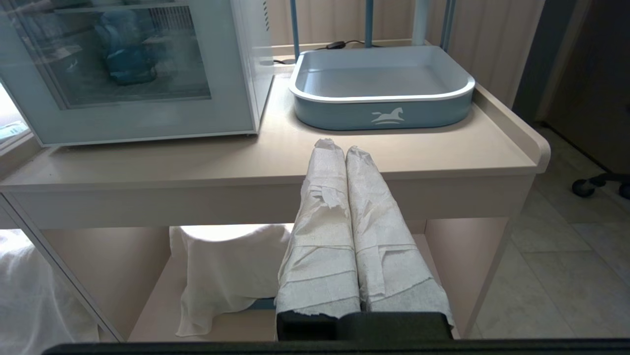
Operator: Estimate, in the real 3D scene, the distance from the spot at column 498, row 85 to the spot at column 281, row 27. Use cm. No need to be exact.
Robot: about 75 centimetres
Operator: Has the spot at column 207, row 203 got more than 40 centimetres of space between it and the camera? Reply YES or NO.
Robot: YES
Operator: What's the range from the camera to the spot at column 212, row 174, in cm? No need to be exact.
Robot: about 48 centimetres
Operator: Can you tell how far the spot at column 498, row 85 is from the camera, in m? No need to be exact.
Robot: about 1.08 metres
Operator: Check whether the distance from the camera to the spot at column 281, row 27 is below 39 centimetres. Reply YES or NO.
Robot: NO
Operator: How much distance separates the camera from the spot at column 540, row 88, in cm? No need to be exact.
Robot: about 221 centimetres
